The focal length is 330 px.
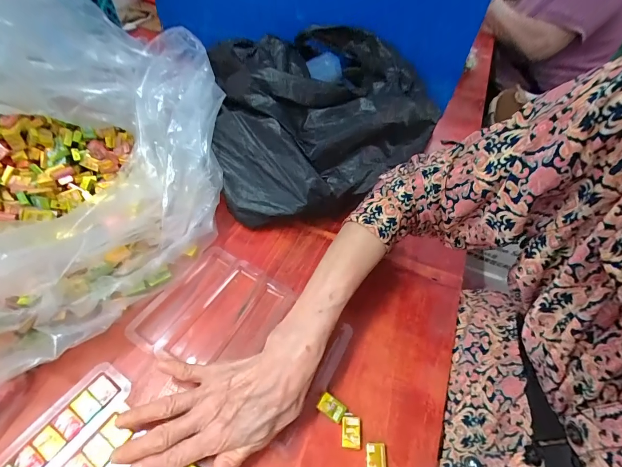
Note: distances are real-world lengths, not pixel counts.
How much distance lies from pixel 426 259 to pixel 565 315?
18.2 centimetres

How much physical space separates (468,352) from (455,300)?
6.7 cm

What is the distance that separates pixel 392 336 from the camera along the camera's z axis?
0.365 meters

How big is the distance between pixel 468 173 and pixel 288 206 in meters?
0.214

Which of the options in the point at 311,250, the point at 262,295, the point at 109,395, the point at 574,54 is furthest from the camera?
the point at 574,54

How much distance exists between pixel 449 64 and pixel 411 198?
31.9cm

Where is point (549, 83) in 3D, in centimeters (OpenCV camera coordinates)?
(66.5, -41.6, 90.8)

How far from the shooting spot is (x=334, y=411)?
0.306 meters

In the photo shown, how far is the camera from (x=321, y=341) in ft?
0.946

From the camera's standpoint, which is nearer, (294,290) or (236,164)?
(294,290)

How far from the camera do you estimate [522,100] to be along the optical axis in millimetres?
865

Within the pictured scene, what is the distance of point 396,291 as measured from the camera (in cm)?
40.5

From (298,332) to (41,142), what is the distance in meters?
0.459

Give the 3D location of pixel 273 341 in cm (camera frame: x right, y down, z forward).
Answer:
(-3.4, 9.7, 29.1)

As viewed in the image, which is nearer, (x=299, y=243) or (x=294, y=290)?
(x=294, y=290)

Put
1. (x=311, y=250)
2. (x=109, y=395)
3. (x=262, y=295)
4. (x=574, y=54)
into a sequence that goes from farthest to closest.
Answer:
(x=574, y=54), (x=311, y=250), (x=262, y=295), (x=109, y=395)

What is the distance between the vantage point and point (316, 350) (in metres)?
0.285

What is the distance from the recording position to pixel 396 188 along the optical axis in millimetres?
335

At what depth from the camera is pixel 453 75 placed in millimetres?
537

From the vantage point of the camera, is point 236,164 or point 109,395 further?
point 236,164

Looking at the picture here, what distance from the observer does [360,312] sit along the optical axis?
389 millimetres

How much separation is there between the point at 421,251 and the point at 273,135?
0.799ft

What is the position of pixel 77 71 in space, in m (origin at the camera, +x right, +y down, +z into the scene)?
(-0.325, -0.225, 0.454)
